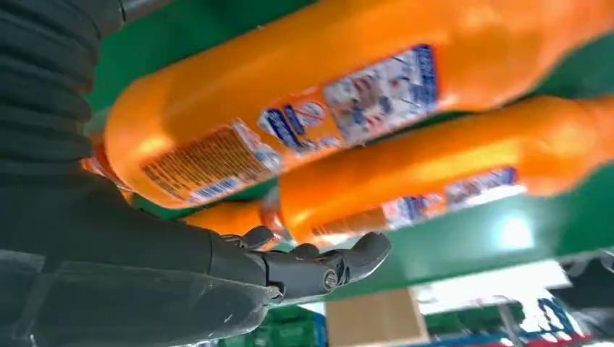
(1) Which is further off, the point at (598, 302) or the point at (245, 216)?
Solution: My answer is the point at (598, 302).
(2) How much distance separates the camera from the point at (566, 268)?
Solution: Roughly 75.2 cm.
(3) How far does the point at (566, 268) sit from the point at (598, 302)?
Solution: It comes to 12.3 cm.
